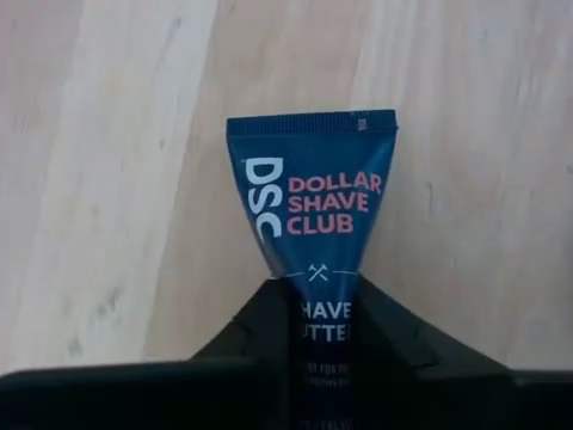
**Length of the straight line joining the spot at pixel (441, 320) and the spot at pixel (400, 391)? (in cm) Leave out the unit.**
5.0

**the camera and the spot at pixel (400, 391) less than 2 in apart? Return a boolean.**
false

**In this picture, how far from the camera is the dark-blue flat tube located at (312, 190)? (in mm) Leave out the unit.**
87

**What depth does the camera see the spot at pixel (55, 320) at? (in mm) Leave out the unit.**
118

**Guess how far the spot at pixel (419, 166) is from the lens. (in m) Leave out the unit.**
0.105

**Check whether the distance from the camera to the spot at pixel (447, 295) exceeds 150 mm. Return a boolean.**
false

